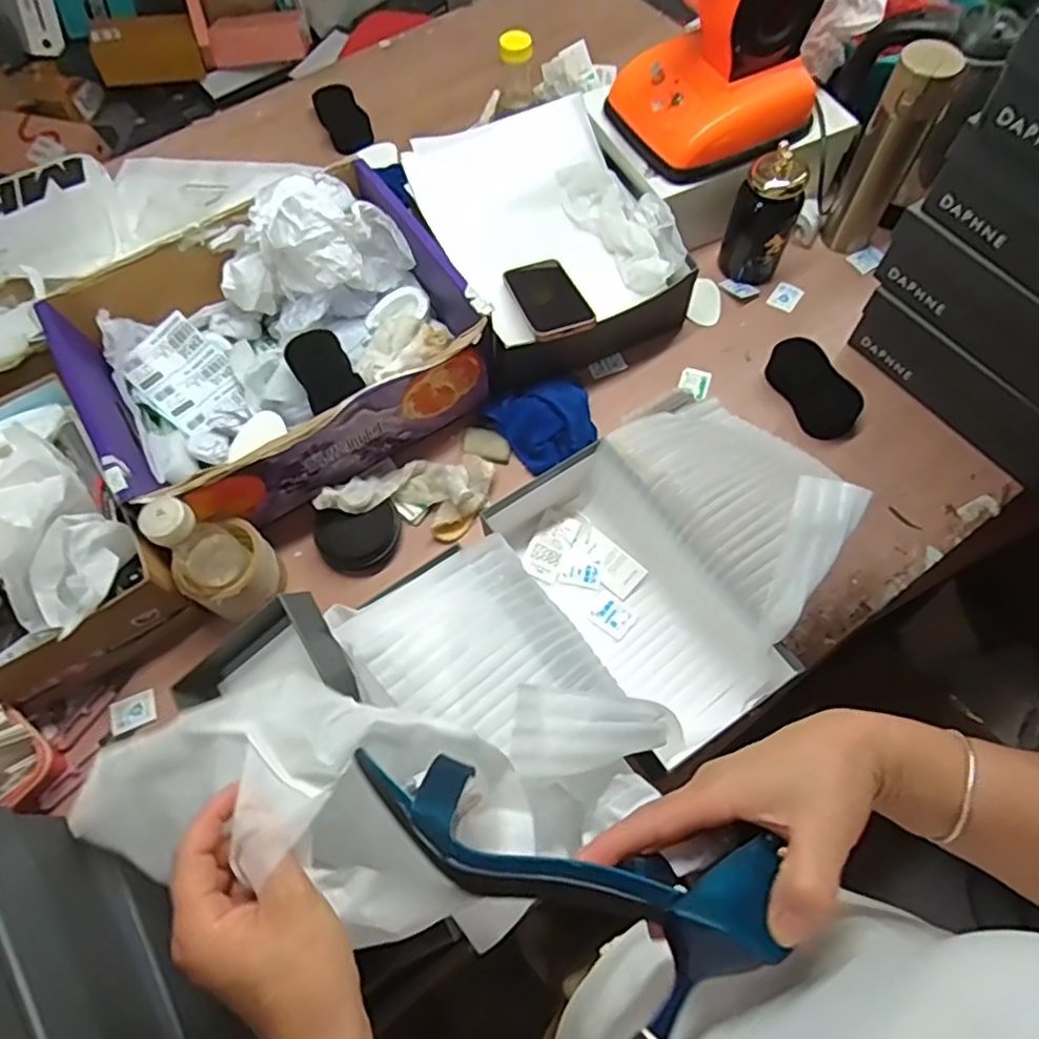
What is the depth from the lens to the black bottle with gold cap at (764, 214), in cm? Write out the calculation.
Edges: (788, 143), (736, 283)
Physical size across the line of sight ≈ 18.5 cm
Apparent size = √((788 - 736)² + (283 - 143)²) = 149 px
Focal length ≈ 670 px
Distance from the camera = focal length · physical size / apparent size = 670 · 18.5 / 149 = 83.2 cm
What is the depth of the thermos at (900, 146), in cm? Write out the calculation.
Edges: (941, 40), (841, 254)
Physical size across the line of sight ≈ 29.1 cm
Apparent size = √((941 - 841)² + (254 - 40)²) = 236 px
Distance from the camera = focal length · physical size / apparent size = 670 · 29.1 / 236 = 82.6 cm
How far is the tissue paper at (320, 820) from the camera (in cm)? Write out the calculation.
Edges: (97, 757), (531, 903)
Physical size across the line of sight ≈ 26.9 cm
Apparent size = √((531 - 97)² + (903 - 757)²) = 458 px
Distance from the camera = focal length · physical size / apparent size = 670 · 26.9 / 458 = 39.4 cm
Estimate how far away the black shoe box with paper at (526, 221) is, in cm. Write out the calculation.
Edges: (507, 116), (605, 357)
Physical size across the line of sight ≈ 32.9 cm
Apparent size = √((605 - 507)² + (357 - 116)²) = 260 px
Distance from the camera = focal length · physical size / apparent size = 670 · 32.9 / 260 = 84.8 cm
